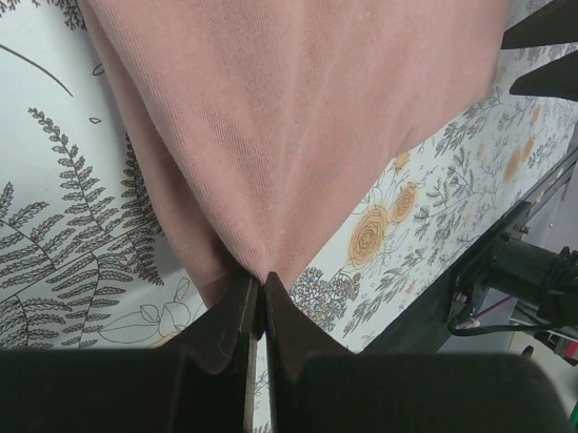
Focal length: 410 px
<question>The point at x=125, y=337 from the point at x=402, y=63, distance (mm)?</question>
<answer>I get 175 mm.</answer>
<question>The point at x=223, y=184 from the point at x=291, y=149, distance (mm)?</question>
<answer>I get 40 mm.</answer>
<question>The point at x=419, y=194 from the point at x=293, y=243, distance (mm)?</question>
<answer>I get 162 mm.</answer>
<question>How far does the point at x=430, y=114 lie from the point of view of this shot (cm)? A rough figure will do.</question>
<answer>Close to 24 cm.</answer>
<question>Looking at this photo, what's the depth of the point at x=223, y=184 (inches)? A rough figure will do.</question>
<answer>Looks like 5 in.</answer>
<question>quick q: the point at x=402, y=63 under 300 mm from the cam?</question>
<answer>Yes</answer>
